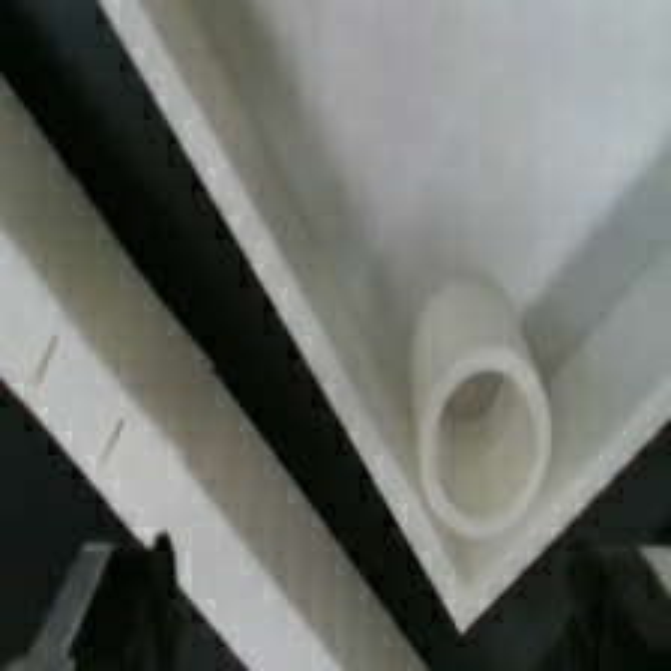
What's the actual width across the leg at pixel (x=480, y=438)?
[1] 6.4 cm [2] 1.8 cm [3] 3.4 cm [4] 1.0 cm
[3]
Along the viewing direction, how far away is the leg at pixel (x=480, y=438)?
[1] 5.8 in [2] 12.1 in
[1]
